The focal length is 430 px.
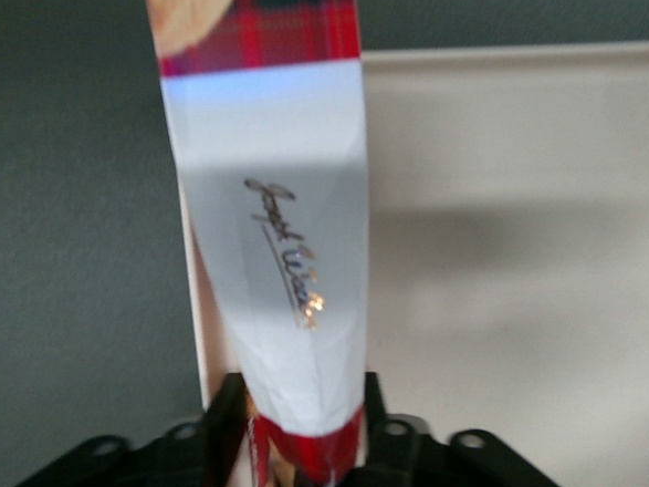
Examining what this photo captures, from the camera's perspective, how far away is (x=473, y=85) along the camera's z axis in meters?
0.185

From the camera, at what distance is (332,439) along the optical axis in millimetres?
103

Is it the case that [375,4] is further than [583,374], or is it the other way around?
[583,374]

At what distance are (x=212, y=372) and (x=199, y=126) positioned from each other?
128 mm

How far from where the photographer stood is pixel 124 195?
17.6cm

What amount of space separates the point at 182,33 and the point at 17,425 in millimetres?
183

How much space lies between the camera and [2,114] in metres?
0.169

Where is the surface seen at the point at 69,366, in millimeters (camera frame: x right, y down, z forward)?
(-107, 52, 179)

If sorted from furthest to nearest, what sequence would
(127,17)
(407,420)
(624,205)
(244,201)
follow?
(624,205) > (127,17) > (407,420) > (244,201)

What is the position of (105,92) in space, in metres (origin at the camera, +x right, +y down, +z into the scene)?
(-0.087, -0.060, 0.172)

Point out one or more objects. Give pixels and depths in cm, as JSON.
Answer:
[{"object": "red cookie box", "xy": [270, 199], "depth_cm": 8.8}]

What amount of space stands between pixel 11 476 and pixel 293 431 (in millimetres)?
157

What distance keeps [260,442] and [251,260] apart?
2.15 inches

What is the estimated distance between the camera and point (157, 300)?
0.592 ft

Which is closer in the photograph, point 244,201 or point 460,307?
point 244,201

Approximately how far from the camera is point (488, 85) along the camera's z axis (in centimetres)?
18.6

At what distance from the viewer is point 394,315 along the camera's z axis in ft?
0.625

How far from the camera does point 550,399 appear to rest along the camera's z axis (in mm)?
201
